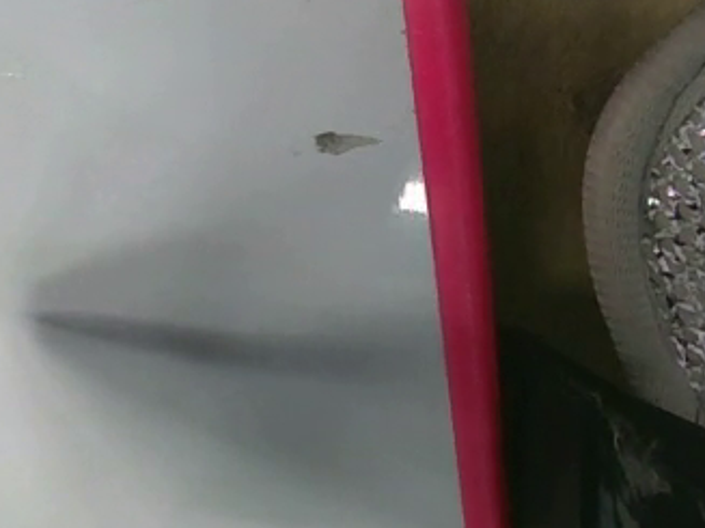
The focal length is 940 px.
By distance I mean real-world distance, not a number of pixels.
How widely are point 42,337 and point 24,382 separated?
14 mm

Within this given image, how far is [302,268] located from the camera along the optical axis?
152 millimetres

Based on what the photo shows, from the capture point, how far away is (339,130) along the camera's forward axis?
0.139 meters

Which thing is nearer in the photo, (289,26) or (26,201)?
(289,26)

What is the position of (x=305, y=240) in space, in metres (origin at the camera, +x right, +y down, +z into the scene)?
(-0.008, -0.004, 0.150)

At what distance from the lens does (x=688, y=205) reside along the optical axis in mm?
131

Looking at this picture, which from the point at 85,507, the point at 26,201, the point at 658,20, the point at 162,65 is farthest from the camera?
the point at 85,507

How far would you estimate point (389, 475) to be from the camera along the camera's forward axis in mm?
166

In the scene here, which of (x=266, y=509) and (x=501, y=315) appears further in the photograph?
(x=266, y=509)

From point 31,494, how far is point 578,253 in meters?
0.134

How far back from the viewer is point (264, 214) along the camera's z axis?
0.494ft

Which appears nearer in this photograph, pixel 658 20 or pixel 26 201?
pixel 658 20

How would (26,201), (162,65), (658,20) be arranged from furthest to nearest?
(26,201) → (162,65) → (658,20)

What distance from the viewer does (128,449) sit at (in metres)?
0.187

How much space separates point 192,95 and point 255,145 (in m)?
0.013

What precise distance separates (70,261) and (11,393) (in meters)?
0.041

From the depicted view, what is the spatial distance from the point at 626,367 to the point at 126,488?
0.106 metres

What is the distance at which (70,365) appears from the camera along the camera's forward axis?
0.598 feet

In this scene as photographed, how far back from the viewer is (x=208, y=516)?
18.7 cm

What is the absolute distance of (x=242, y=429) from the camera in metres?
0.173

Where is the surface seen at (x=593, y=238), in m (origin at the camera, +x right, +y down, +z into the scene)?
(0.033, -0.004, 0.134)

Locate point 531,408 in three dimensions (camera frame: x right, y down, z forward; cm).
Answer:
(2.3, 1.9, 12.9)

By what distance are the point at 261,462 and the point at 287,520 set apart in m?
0.013
